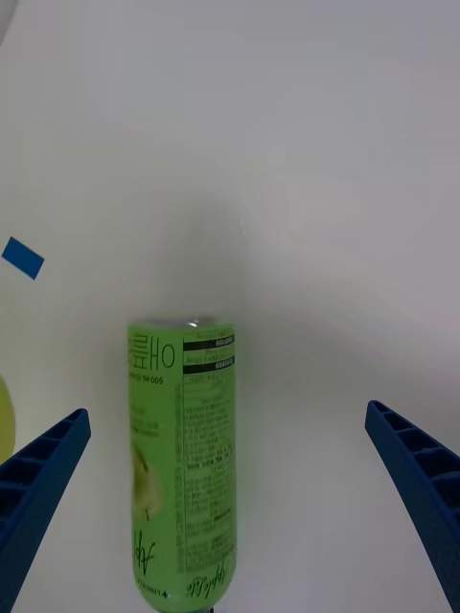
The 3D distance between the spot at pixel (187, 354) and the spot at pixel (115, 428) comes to 0.118 m.
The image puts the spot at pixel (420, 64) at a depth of 0.222 m.
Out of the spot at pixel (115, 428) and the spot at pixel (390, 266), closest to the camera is the spot at pixel (390, 266).
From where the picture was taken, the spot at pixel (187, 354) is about 0.198 m away.
